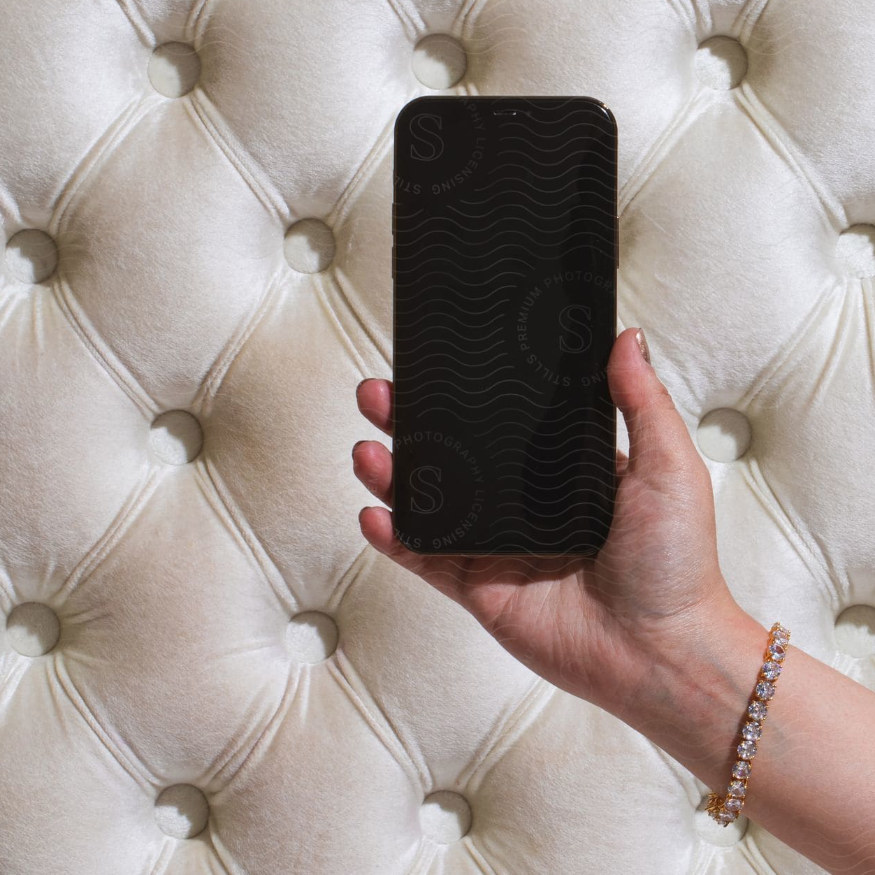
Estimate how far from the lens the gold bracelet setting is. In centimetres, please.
43.8 cm
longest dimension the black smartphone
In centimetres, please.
14.4 cm
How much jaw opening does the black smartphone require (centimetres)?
7.1 cm
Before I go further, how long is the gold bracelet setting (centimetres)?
6.6 cm
